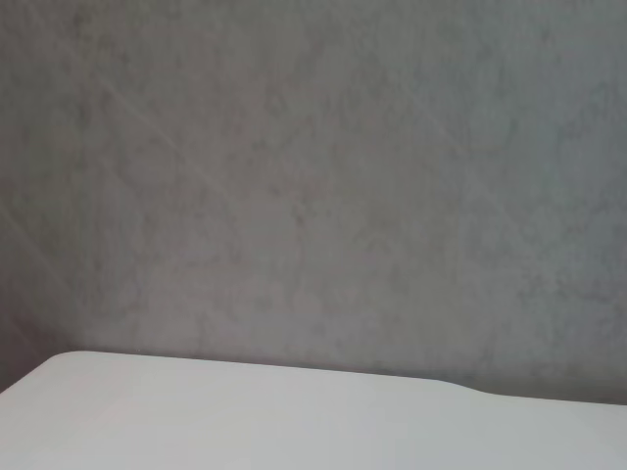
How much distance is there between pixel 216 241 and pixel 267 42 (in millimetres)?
182

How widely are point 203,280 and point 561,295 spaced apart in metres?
0.329

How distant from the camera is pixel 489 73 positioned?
1.653 feet

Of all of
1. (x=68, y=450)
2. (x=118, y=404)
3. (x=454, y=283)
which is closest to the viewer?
(x=68, y=450)

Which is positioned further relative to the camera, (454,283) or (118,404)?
(454,283)

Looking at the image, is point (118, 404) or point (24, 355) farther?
point (24, 355)

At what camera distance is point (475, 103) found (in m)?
0.510

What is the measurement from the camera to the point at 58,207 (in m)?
0.554

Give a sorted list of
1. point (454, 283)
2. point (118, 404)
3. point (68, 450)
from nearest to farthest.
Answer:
point (68, 450), point (118, 404), point (454, 283)

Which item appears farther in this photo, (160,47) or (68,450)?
(160,47)

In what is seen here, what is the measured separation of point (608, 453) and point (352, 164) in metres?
0.305

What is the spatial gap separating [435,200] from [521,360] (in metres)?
0.175

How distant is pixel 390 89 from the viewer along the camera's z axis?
511 mm

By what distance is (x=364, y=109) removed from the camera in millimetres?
516

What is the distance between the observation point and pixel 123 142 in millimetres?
535

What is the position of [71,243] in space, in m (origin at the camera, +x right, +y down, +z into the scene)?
(-0.220, 0.005, 0.561)

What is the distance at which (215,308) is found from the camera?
1.864ft

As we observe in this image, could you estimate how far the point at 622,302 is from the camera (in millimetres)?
544

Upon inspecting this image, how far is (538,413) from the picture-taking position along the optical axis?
52.0 cm

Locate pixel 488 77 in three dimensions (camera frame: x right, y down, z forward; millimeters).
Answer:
(152, -134, 505)

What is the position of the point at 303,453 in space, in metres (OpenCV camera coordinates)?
(-0.003, 0.153, 0.424)

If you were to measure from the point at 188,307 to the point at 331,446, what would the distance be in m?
0.205

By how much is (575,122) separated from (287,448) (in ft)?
1.168
